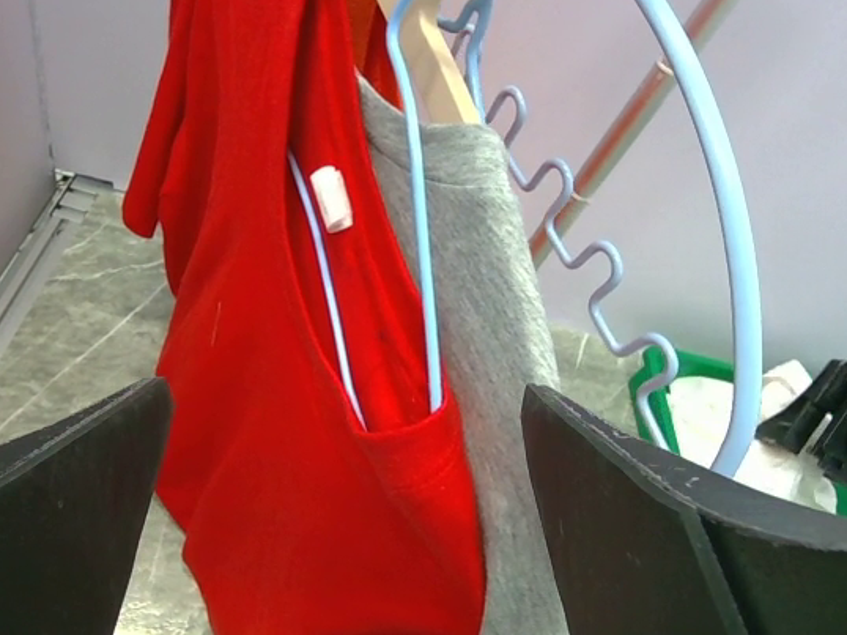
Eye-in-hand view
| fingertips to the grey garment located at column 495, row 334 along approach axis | 3.8 cm |
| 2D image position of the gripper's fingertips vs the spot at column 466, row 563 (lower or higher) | higher |
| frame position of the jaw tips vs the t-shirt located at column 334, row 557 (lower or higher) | higher |
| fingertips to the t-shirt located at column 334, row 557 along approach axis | 1.3 cm |
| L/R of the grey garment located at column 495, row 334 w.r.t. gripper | right |
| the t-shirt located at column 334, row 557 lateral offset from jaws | 1.0 cm to the left |
